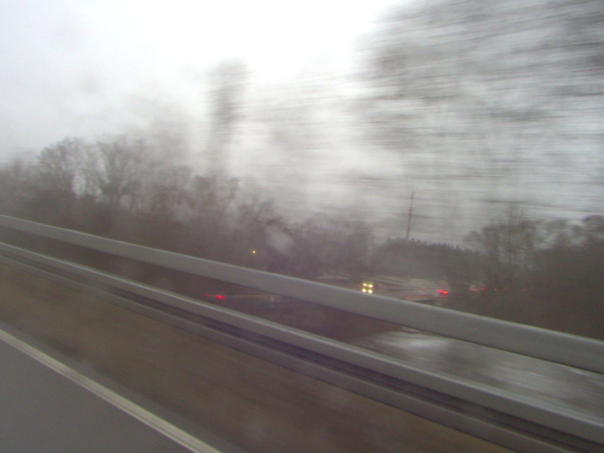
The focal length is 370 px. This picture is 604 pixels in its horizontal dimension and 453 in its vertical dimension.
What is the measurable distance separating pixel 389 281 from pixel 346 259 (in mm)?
855

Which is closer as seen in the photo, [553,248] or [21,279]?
[21,279]

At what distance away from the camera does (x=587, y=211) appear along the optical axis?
21.7ft

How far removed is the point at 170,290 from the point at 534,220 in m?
6.91

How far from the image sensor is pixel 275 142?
7.70 meters

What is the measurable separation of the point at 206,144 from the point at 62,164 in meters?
6.09

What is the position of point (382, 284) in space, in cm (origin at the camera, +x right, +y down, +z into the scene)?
(132, 91, 615)

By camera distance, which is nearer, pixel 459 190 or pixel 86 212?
pixel 459 190

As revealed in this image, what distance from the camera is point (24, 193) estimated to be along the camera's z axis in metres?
13.0

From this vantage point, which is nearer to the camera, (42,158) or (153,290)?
(153,290)

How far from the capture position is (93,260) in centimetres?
998

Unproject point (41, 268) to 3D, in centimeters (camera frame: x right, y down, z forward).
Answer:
(-379, 59, 527)

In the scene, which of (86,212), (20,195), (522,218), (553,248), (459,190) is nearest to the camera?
(522,218)

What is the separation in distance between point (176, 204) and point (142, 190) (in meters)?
1.00

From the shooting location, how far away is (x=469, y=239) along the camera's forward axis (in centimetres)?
634

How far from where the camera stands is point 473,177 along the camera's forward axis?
7281 millimetres

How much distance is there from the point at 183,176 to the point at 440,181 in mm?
8093

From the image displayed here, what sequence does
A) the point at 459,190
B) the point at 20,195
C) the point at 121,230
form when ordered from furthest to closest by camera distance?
the point at 20,195 → the point at 121,230 → the point at 459,190

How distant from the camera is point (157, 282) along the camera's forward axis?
8331 millimetres

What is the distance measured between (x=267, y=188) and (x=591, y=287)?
6.28 m

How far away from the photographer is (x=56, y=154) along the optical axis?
45.8 feet

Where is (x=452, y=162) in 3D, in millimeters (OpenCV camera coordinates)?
(2576, -1056, 6526)

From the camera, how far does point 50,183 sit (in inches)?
496
